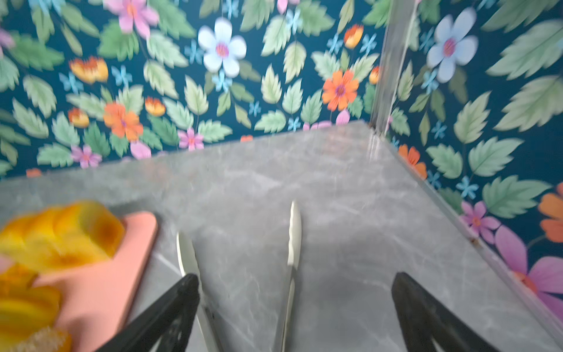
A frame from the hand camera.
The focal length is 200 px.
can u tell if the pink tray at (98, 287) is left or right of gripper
Left.
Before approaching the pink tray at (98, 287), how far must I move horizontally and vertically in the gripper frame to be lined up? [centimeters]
24.2cm left and 14.4cm down.
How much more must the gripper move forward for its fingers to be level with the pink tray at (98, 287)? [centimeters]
9.8cm.
